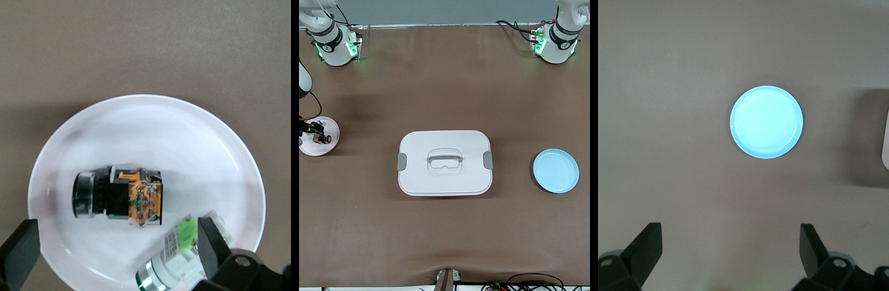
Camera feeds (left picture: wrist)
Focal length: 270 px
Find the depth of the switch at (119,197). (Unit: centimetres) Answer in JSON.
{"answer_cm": 19.4}
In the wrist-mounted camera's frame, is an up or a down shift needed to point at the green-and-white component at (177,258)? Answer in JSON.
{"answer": "down"}
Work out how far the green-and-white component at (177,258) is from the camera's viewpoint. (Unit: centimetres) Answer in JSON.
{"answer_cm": 19.4}
